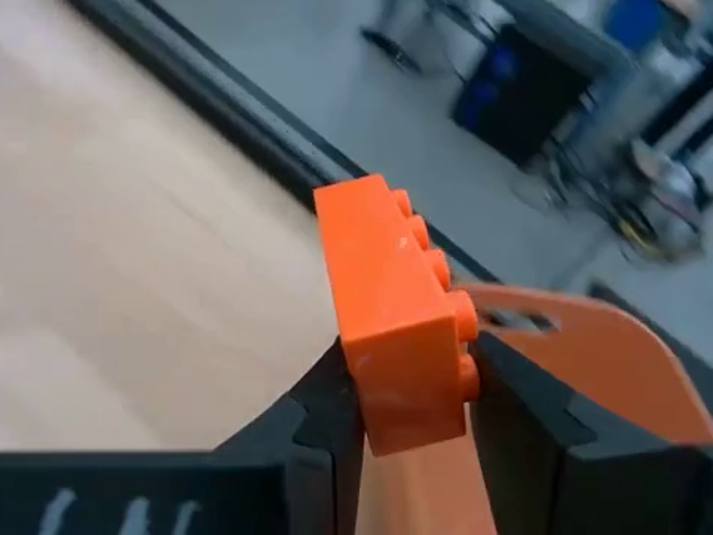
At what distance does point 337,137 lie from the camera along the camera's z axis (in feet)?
5.73

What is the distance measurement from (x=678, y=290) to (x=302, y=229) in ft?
6.88

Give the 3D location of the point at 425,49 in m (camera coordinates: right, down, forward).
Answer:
(0.340, -1.074, 2.368)

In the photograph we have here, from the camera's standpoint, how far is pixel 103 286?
0.725 feet

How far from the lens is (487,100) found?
1.97m

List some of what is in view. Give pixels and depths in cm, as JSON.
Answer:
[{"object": "orange block", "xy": [398, 311], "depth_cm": 8.3}]

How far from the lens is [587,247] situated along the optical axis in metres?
1.89

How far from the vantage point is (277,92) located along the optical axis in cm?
177.6

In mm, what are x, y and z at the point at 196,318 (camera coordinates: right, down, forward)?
(-76, 25, 230)

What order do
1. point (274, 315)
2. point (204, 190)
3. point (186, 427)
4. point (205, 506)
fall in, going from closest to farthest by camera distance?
point (205, 506) < point (186, 427) < point (274, 315) < point (204, 190)

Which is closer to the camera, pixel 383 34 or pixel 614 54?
pixel 614 54

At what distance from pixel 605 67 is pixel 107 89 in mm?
1800

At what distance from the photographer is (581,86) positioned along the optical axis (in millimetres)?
1730

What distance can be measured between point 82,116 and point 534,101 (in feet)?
6.15

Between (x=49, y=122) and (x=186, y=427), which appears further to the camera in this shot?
(x=49, y=122)

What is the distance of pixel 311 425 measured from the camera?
0.213 ft

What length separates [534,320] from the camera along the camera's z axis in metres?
0.23

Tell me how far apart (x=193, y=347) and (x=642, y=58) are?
2360 mm
